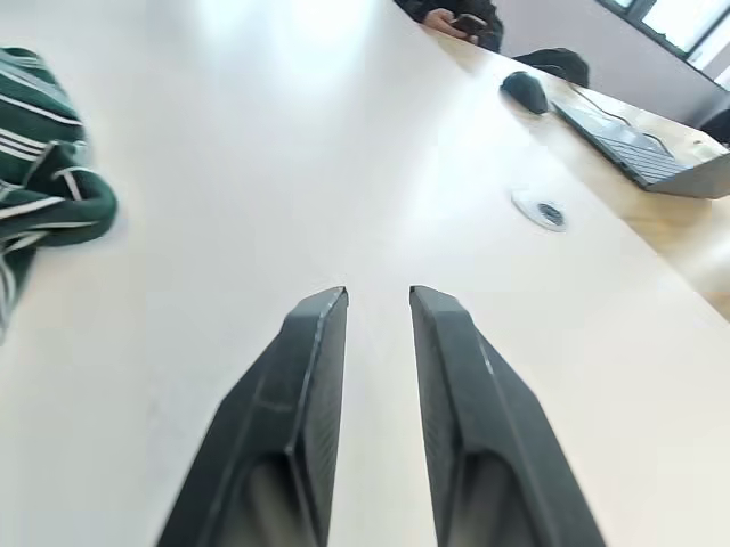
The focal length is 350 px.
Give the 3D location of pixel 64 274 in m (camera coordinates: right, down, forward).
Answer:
(-0.117, -0.005, 0.132)

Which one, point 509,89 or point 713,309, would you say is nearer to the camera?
point 713,309

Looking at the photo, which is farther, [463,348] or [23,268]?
[23,268]

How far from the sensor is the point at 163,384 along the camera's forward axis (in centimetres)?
12.2

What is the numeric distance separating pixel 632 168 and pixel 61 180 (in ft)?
2.159

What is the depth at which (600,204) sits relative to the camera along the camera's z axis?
0.392 m

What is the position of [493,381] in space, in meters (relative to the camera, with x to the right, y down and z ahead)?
(0.022, 0.017, 0.061)

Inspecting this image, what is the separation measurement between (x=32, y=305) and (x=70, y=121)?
100 mm

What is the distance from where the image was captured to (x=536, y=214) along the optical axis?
319mm

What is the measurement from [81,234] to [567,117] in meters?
0.705

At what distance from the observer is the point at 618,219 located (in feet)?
1.260

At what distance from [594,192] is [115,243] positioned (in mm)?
467

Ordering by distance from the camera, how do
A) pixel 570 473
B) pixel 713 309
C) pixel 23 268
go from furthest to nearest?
pixel 713 309 → pixel 23 268 → pixel 570 473

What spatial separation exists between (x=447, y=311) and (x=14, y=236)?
0.512 feet

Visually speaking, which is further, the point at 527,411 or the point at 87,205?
the point at 87,205

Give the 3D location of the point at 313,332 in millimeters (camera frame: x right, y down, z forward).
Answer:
(-12, 9, 71)

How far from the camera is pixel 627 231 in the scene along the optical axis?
0.369 m

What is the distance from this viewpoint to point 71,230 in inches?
5.48

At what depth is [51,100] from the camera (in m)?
0.166

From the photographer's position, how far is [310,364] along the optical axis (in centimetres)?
6.5

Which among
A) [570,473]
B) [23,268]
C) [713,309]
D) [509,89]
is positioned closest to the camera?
[570,473]

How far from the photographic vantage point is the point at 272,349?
0.225ft

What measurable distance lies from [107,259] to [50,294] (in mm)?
23
